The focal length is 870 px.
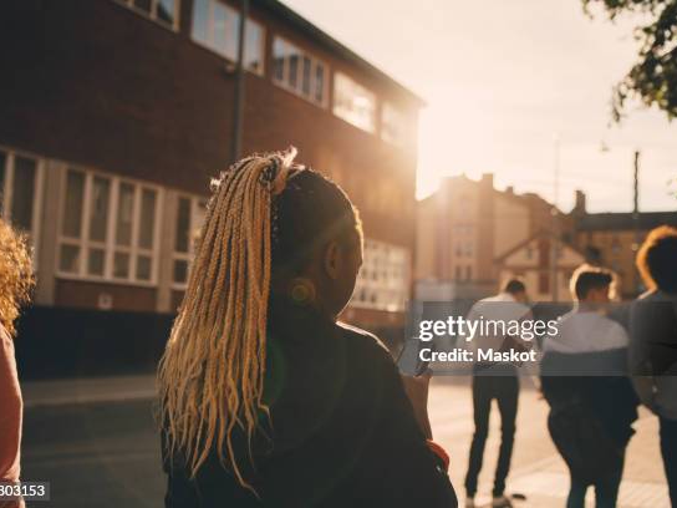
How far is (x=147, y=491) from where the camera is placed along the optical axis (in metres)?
7.29

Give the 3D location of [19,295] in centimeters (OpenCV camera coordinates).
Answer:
(-95, 12, 257)

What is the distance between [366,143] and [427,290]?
1118 inches

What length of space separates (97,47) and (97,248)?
4492 millimetres

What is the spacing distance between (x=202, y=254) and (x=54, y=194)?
58.7ft

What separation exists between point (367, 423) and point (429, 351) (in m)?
0.54

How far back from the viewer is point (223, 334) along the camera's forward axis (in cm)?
159

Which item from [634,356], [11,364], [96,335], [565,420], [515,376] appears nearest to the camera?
[11,364]

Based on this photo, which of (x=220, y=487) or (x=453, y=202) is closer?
(x=220, y=487)

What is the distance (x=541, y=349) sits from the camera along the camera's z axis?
17.7 feet

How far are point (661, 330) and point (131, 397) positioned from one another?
12389 millimetres

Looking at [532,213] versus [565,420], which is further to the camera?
[532,213]

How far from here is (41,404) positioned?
13026 millimetres

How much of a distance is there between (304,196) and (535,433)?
11.8m

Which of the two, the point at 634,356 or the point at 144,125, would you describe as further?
the point at 144,125

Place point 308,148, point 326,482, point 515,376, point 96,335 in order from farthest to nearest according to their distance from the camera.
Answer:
point 308,148, point 96,335, point 515,376, point 326,482

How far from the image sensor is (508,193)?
79.9m

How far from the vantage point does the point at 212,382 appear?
1577 millimetres

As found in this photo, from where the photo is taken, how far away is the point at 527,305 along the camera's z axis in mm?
5363

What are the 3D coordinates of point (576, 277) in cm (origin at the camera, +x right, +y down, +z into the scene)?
(160, 15, 582)

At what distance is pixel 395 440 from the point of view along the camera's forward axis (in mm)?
1428

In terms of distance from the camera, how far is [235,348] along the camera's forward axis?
1.57 m

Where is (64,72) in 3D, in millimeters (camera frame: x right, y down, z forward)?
(-5811, -3834, 18327)
